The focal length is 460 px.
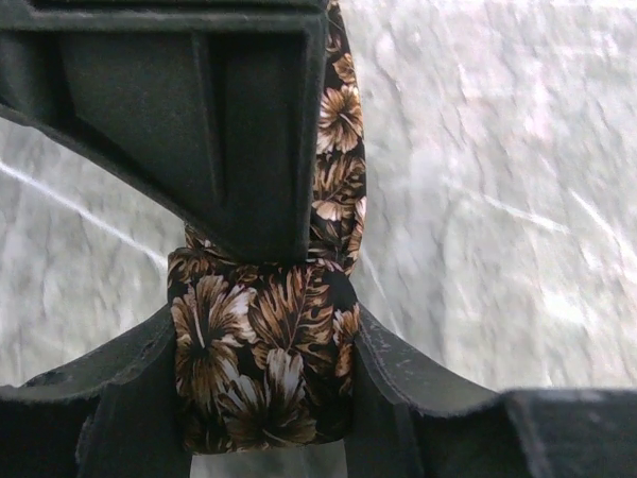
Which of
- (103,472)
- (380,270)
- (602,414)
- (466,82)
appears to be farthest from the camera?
(466,82)

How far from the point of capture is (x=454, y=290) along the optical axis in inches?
6.19

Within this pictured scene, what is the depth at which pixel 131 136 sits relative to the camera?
8.5 centimetres

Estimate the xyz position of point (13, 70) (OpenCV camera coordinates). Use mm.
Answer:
(-51, -28, 74)

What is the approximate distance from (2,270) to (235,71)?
129 mm

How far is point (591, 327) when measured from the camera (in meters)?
0.156

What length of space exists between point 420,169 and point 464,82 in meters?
0.041

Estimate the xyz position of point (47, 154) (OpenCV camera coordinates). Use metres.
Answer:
(-0.101, -0.031, 0.165)

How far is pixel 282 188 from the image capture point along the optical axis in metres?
0.097

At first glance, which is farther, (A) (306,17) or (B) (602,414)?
(A) (306,17)

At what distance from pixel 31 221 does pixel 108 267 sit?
3.5cm

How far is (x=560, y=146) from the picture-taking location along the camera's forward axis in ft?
0.566

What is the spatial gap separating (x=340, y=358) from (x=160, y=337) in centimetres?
4.1

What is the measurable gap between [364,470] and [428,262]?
0.081m

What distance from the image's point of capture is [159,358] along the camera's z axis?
8.8cm

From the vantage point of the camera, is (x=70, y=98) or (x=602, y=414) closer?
(x=602, y=414)

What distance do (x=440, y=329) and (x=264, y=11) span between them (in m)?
0.117

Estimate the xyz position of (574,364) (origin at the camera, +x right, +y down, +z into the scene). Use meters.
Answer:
(0.083, 0.041, 0.152)

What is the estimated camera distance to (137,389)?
0.076 m

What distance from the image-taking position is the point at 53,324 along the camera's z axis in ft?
0.491

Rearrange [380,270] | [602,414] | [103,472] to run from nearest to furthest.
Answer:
[602,414] → [103,472] → [380,270]

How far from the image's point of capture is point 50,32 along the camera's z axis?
0.072m

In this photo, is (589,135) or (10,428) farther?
(589,135)
